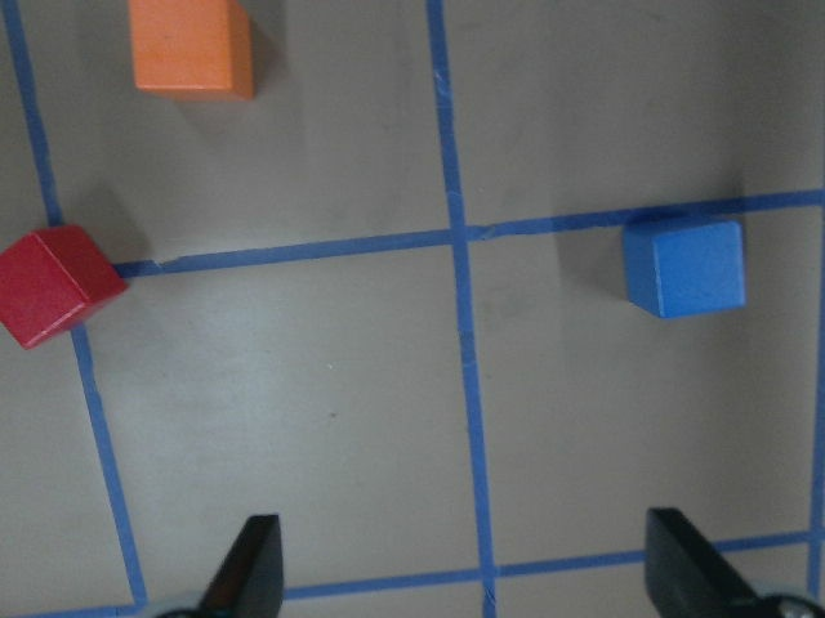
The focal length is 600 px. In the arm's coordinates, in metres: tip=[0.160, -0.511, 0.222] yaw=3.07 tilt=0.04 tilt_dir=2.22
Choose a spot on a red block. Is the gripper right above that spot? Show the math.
Red block: pixel (58, 277)
Spot straight below the gripper: (424, 347)
Gap right in the picture: about -0.199 m
Gap up in the picture: about 0.055 m
Picture right, in the arm's axes = (cos(yaw), sin(yaw)) = (cos(3.07), sin(3.07)) = (-0.997, 0.072)
Picture up, in the arm's axes = (-sin(yaw), cos(yaw)) = (-0.072, -0.997)
Move = gap right * picture right + gap up * picture up = -0.199 * (-0.997, 0.072) + 0.055 * (-0.072, -0.997) = (0.194, -0.069) m
Goal = tip + move = (0.160, -0.511) + (0.194, -0.069) = (0.354, -0.580) m
Distance to move = sqrt(0.194^2 + (-0.069)^2) = 0.206 m
Lined up (within 0.02 m)? 0.206 >= 0.02, so no
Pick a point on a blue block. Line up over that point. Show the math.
Blue block: pixel (683, 263)
Spot straight below the gripper: (424, 347)
Gap right in the picture: about 0.143 m
Gap up in the picture: about 0.054 m
Picture right, in the arm's axes = (cos(yaw), sin(yaw)) = (cos(3.07), sin(3.07)) = (-0.997, 0.072)
Picture up, in the arm's axes = (-sin(yaw), cos(yaw)) = (-0.072, -0.997)
Move = gap right * picture right + gap up * picture up = 0.143 * (-0.997, 0.072) + 0.054 * (-0.072, -0.997) = (-0.146, -0.044) m
Goal = tip + move = (0.160, -0.511) + (-0.146, -0.044) = (0.014, -0.555) m
Distance to move = sqrt((-0.146)^2 + (-0.044)^2) = 0.152 m
Lined up before the move (within 0.02 m)? 0.152 >= 0.02, so no
